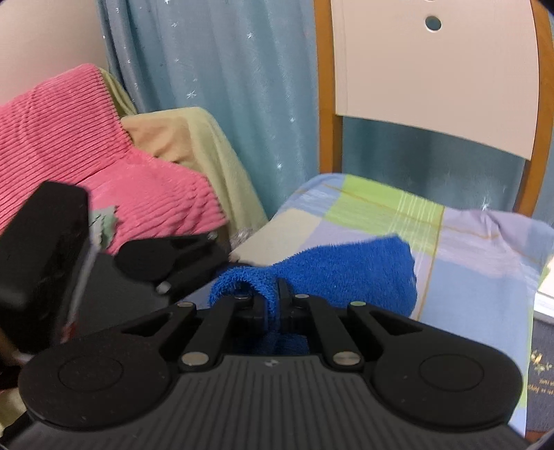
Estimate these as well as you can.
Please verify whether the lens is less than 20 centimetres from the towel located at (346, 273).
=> yes
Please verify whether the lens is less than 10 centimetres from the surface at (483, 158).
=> no
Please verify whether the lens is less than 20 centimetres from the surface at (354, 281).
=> yes
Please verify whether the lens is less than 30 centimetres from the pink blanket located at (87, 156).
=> no
